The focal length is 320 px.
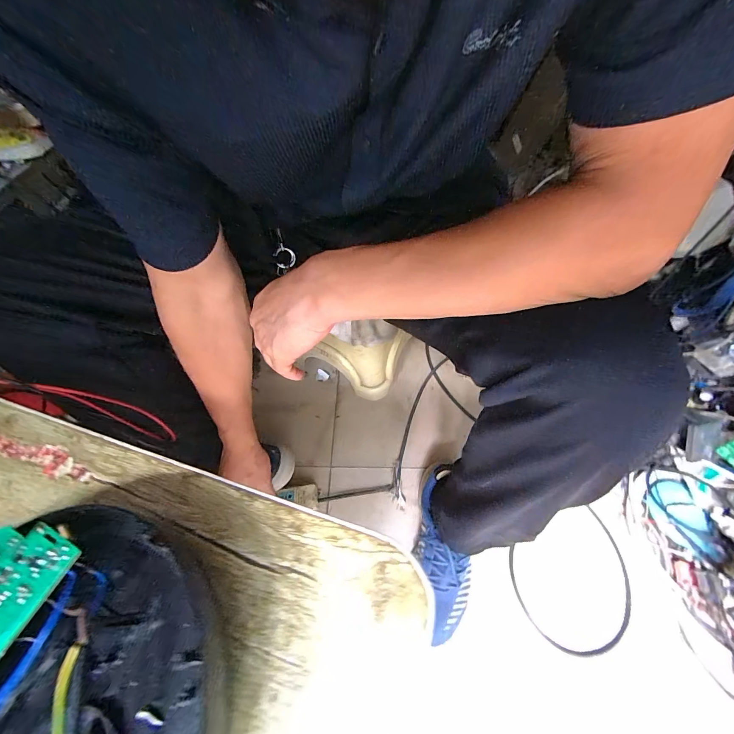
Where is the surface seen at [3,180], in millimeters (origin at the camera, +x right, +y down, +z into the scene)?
(-590, -303, 521)

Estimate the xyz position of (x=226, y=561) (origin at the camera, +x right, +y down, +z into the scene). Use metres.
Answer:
(-0.095, 0.133, 0.219)

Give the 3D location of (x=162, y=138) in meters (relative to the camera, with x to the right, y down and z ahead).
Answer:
(-0.161, -0.180, 0.252)

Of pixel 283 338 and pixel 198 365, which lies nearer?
pixel 283 338

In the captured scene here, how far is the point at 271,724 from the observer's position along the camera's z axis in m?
0.18

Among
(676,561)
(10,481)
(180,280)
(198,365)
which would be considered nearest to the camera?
(10,481)

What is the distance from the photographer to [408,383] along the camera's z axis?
794 millimetres

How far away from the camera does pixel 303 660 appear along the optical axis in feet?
0.63

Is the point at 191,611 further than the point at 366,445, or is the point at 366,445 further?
the point at 366,445

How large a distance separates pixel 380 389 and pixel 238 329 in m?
0.43

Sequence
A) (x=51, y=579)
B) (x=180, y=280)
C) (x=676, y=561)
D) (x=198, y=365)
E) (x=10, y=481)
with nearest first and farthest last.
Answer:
(x=51, y=579), (x=10, y=481), (x=180, y=280), (x=198, y=365), (x=676, y=561)

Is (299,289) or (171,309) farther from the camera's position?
(171,309)

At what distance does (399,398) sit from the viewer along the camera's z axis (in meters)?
0.78

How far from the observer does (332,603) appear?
20.5cm

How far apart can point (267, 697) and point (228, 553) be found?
81 millimetres

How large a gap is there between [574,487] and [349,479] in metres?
0.50

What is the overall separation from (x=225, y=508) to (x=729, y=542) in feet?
2.65

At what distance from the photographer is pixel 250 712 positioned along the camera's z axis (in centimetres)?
18.2

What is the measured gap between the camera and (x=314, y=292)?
0.27 metres

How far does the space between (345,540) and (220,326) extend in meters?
0.27

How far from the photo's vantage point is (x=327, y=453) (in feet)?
2.38

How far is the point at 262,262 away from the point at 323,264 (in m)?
0.24

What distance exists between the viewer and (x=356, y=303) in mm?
262
